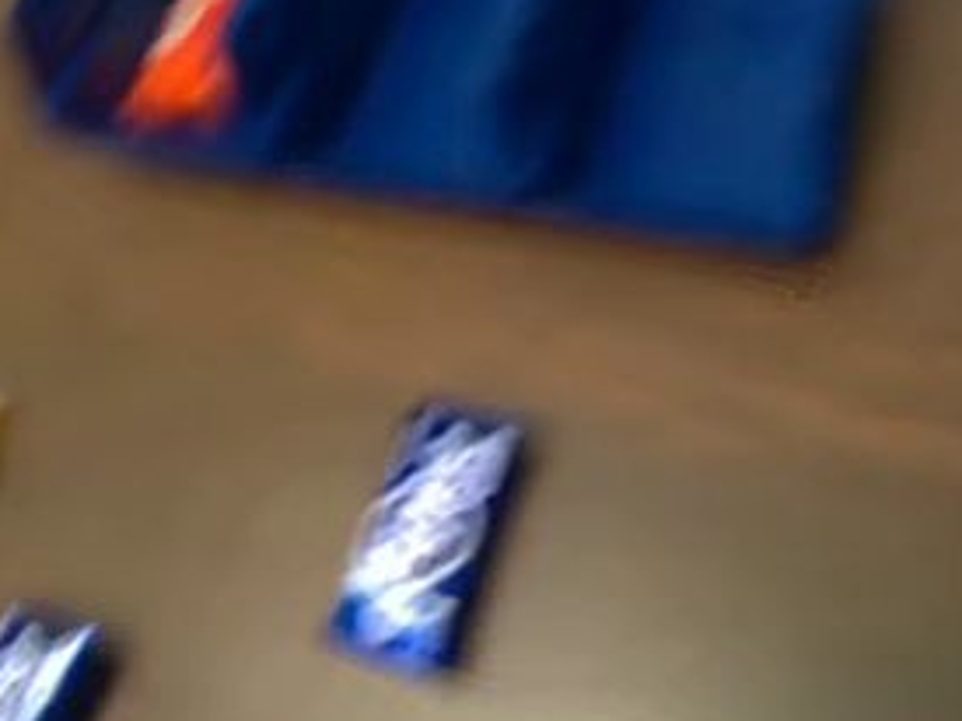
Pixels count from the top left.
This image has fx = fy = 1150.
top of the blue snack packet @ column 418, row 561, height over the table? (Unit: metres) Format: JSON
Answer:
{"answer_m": 0.024}
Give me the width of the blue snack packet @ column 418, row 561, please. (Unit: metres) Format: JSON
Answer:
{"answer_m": 0.040}
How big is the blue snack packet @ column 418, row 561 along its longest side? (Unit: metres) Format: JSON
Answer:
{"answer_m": 0.078}
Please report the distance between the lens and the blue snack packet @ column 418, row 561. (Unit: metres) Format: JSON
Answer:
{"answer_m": 0.336}
